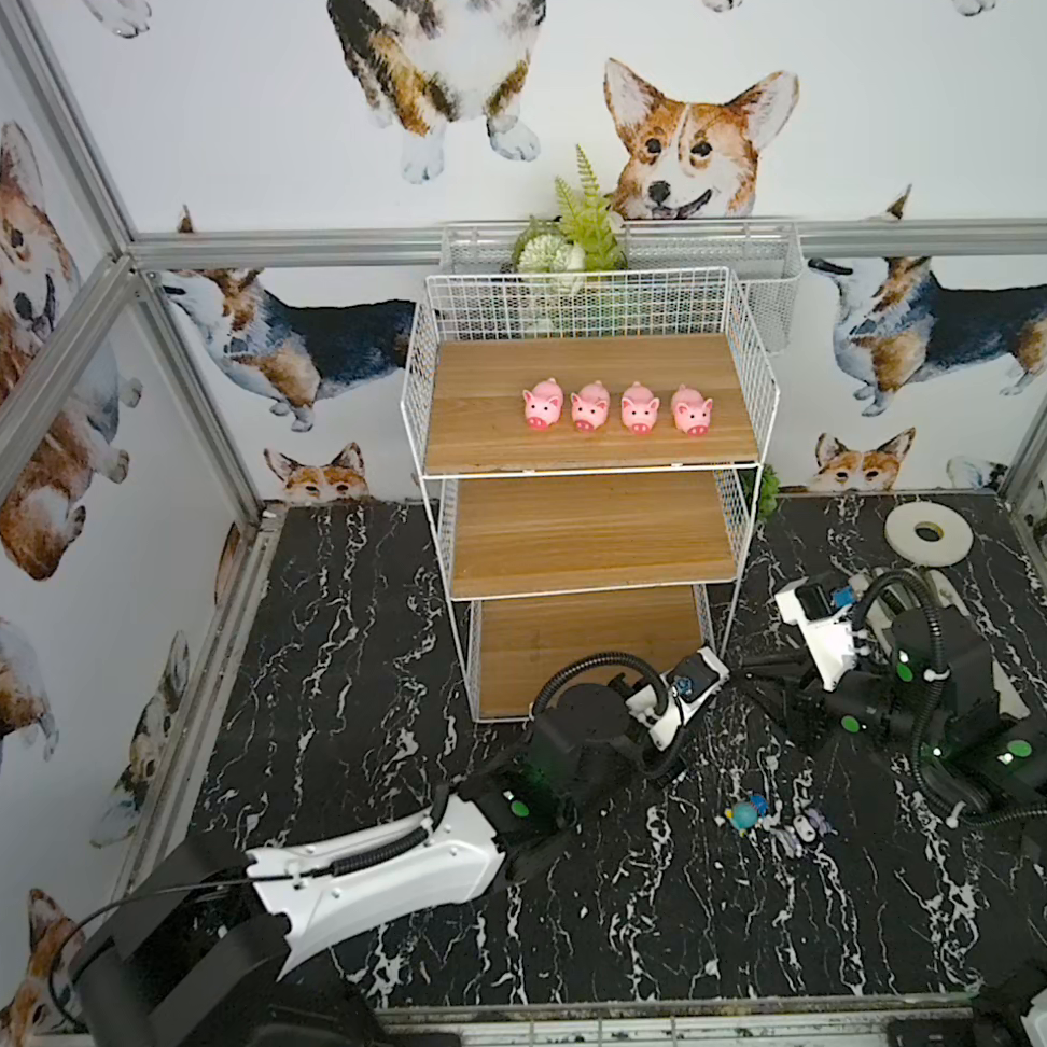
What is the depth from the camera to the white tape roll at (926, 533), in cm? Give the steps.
Opposite edges: (882, 533), (969, 533)
Real size ≈ 12.5 cm
Size in pixels = 969 - 882 = 87 px
Focal length ≈ 800 px
Distance from the camera = focal length × real size / size in pixels = 800 × 12.5 / 87 = 114.9 cm
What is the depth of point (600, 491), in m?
0.903
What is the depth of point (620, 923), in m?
0.845
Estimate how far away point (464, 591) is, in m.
0.820
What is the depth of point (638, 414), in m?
0.701
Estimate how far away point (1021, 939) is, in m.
0.834
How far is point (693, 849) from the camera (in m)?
0.892
